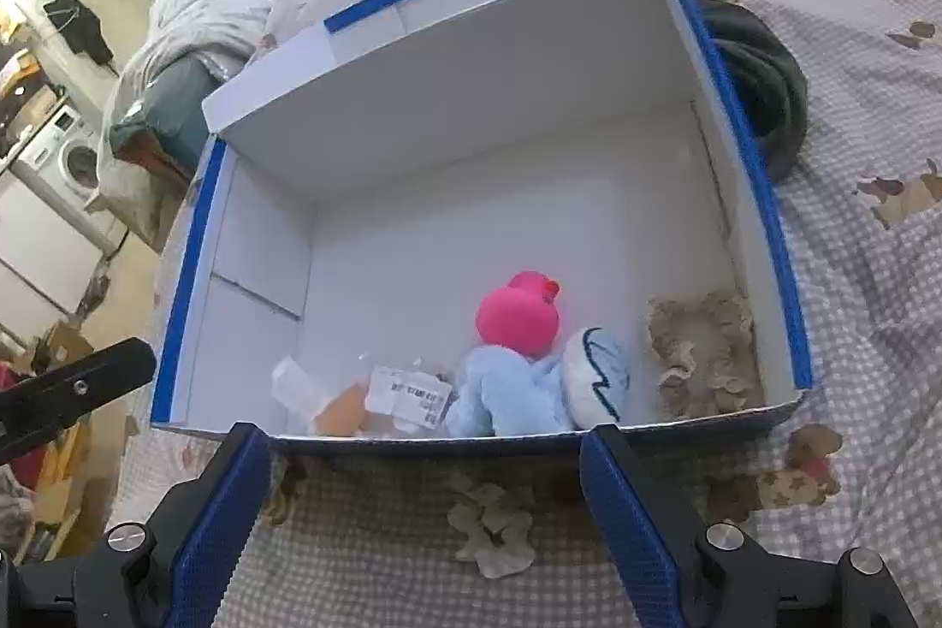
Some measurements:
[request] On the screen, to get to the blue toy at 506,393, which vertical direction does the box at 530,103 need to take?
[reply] down
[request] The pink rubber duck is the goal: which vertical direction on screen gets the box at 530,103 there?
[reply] down
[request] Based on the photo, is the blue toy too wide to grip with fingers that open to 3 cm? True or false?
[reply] true
